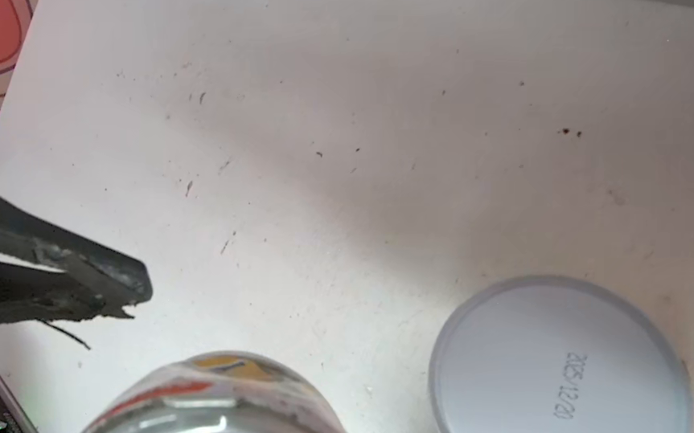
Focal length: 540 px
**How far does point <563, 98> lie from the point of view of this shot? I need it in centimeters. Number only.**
28.0

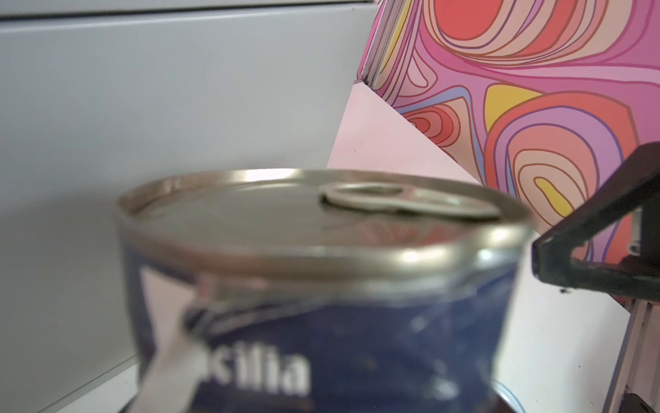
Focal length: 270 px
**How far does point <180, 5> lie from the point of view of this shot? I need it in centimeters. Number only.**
9.1

